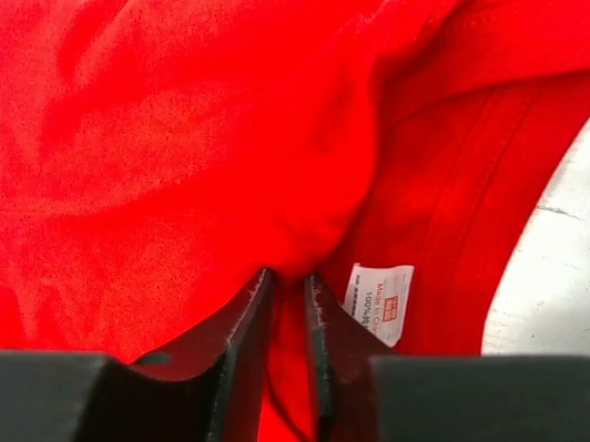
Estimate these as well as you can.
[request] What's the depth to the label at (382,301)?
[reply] 5.2 inches.
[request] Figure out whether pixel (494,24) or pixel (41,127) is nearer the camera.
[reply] Pixel (494,24).
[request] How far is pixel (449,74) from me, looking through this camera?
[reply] 4.7 inches.
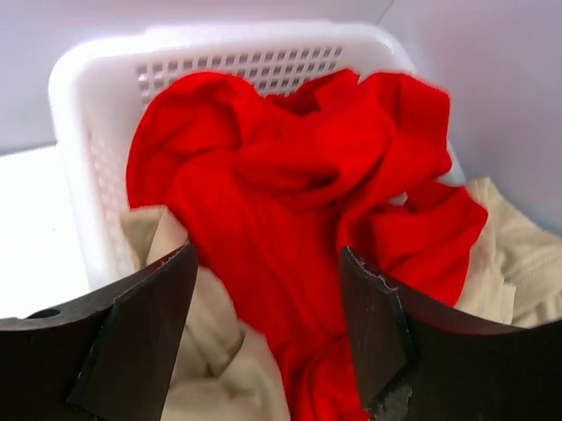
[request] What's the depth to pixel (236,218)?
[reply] 9.3 inches.
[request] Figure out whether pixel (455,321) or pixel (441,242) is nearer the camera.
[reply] Pixel (455,321).
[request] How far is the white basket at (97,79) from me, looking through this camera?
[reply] 8.1 inches.
